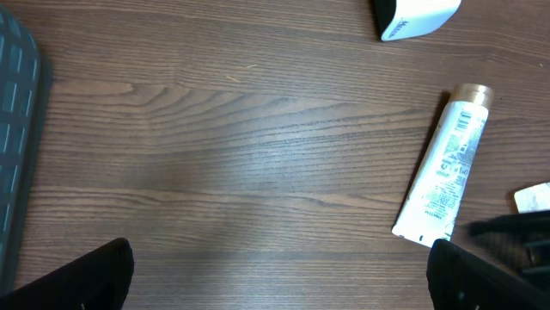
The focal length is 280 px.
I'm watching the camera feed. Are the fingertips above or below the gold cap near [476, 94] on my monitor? Below
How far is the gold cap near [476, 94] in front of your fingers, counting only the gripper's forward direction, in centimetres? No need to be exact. 28 centimetres
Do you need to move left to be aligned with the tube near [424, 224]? No
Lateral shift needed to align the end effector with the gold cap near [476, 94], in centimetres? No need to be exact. Right: 25 centimetres
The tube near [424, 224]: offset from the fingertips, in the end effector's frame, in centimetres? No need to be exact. Right: 19 centimetres / down: 16 centimetres / forward: 21 centimetres
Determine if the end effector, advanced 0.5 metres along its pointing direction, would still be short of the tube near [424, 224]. No
